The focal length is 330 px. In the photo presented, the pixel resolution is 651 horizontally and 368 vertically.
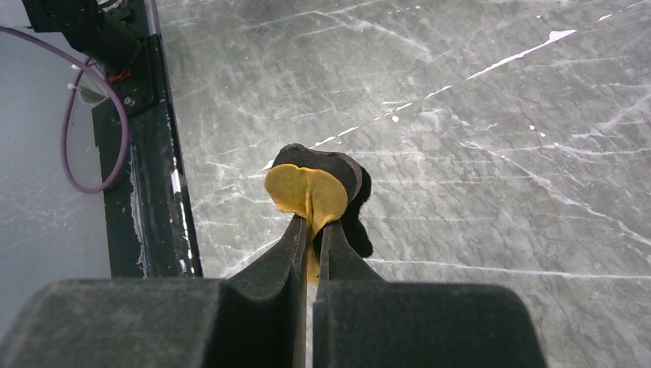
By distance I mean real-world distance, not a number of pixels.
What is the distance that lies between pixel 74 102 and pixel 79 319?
1.987 feet

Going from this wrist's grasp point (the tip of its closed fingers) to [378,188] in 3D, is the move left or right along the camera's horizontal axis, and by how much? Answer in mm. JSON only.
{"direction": "right", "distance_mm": 52}

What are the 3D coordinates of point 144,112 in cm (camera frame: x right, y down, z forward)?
(-25.3, -9.5, 44.8)

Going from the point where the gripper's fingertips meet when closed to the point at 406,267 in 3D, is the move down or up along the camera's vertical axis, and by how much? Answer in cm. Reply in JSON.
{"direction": "down", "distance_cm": 5.8}

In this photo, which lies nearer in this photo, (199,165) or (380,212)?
(380,212)

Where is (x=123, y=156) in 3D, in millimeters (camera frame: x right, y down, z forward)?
(-263, -33, 417)

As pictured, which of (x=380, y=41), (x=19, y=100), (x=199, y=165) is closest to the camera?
(x=380, y=41)

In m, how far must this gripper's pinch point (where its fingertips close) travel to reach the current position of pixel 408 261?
0.178

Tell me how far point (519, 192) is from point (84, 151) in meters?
0.545

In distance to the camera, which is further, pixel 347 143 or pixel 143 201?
pixel 143 201

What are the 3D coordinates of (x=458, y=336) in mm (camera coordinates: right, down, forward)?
(12, 14, 30)

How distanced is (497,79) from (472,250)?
0.161 m

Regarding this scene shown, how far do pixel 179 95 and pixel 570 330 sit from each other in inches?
19.08

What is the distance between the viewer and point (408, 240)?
1.004 ft

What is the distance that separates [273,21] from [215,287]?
43.9 centimetres

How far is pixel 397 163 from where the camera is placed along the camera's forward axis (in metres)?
0.324

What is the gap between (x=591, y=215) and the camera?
26.4 cm

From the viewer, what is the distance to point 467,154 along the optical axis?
0.305 meters

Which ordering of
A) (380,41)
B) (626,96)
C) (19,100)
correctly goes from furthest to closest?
(19,100)
(380,41)
(626,96)

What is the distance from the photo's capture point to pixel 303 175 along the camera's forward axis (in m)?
0.123

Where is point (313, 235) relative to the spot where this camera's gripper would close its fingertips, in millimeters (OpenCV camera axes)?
(0, 0, -35)

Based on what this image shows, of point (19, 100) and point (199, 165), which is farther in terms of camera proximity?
point (19, 100)

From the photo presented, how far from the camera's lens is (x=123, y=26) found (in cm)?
43.9

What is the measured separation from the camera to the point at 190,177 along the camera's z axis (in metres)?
0.403

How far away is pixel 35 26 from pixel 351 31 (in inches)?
13.82

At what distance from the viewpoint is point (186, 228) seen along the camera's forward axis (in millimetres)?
388

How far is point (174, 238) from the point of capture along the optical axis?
1.274 feet
